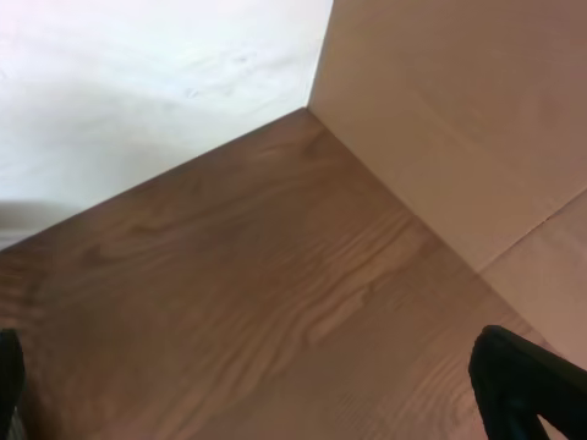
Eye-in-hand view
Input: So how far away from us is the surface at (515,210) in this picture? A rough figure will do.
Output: Close to 53 cm.
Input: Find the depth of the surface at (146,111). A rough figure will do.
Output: Close to 52 cm.
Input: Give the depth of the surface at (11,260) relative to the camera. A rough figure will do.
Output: It's 52 cm away.
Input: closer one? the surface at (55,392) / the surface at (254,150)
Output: The surface at (55,392) is closer to the camera.
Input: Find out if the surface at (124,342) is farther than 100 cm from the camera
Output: no
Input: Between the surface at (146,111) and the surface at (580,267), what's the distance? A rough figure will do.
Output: I get 57 cm.
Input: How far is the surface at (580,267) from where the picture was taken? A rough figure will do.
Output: The depth is 50 cm.
